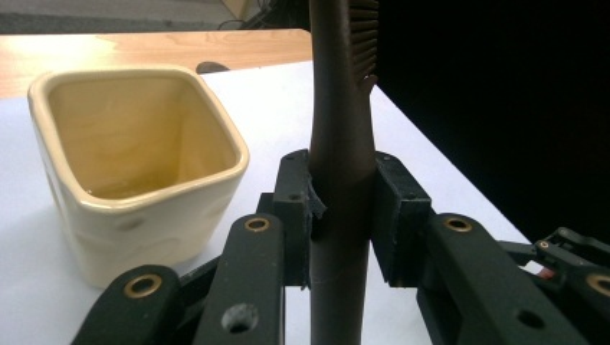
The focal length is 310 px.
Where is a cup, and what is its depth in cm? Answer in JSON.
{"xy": [137, 173], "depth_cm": 22.7}
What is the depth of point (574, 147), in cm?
82.3
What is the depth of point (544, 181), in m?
0.893
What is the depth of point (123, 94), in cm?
17.2
